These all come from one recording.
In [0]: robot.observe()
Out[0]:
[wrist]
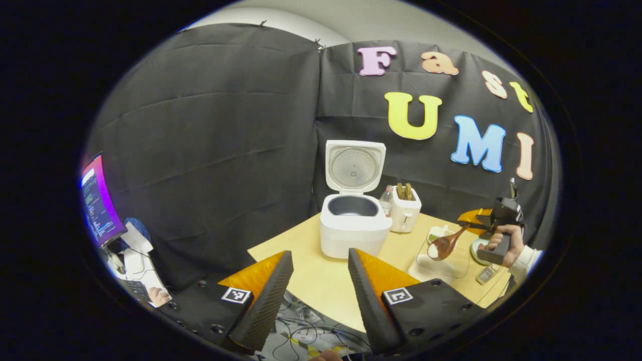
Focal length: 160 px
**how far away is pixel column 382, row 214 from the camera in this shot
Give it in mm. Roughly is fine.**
Pixel column 382, row 214 lies at roughly 619 mm from the camera.

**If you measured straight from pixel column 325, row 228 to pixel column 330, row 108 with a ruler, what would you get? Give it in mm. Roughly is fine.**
A string stretched from pixel column 325, row 228 to pixel column 330, row 108 would measure 1100 mm.

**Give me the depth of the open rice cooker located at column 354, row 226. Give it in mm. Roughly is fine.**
The image puts the open rice cooker located at column 354, row 226 at a depth of 490 mm.

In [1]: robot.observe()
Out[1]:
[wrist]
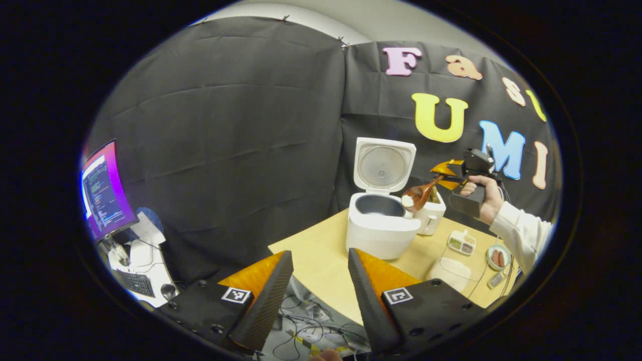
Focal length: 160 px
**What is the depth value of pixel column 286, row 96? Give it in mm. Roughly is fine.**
The image puts pixel column 286, row 96 at a depth of 840 mm.

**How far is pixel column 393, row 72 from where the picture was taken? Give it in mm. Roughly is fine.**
The range from the camera to pixel column 393, row 72 is 821 mm.

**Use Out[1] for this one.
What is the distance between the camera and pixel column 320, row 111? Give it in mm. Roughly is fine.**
From the lens, pixel column 320, row 111 is about 1073 mm away.

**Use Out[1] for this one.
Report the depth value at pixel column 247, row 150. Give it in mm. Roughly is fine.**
Looking through the camera, pixel column 247, row 150 is about 797 mm away.

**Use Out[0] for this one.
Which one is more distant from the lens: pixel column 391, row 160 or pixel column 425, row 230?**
Between pixel column 391, row 160 and pixel column 425, row 230, the more distant from the lens is pixel column 391, row 160.

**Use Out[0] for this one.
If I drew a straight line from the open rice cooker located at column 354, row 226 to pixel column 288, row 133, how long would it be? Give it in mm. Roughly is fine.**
The 3D distance between the open rice cooker located at column 354, row 226 and pixel column 288, row 133 comes to 899 mm.

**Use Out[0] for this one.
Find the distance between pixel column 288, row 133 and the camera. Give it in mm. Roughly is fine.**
From the lens, pixel column 288, row 133 is about 1093 mm away.

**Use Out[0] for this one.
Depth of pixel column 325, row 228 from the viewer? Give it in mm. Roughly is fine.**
The camera is separated from pixel column 325, row 228 by 519 mm.

